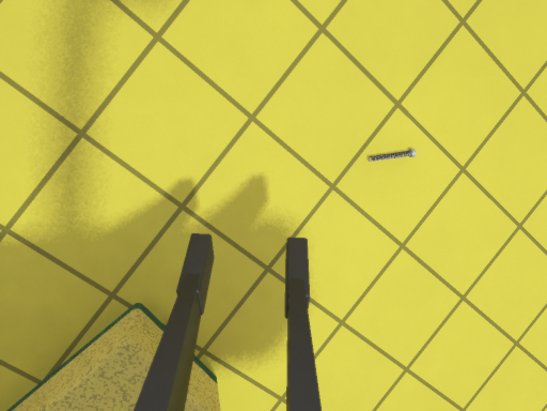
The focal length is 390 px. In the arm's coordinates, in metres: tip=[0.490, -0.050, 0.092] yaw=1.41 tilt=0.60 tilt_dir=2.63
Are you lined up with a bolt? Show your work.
Bolt: pixel (393, 155)
Going straight down, the gripper lands at: (233, 219)
Error right in the image ≈ 0.085 m
Error up in the image ≈ 0.035 m
Image right, in the arm's axes = (cos(yaw), sin(yaw)) = (cos(1.41), sin(1.41)) = (0.160, 0.987)
Image up, in the arm's axes = (-sin(yaw), cos(yaw)) = (-0.987, 0.160)
Move = error right × image right + error up × image up = 0.085 × (0.160, 0.987) + 0.035 × (-0.987, 0.160) = (-0.021, 0.089) m
Target = tip + move = (0.490, -0.050) + (-0.021, 0.089) = (0.469, 0.039) m
Length of the move = √((-0.021)² + 0.089²) = 0.091 m
Lined up (within 0.02 m)? 0.091 ≥ 0.02, so no
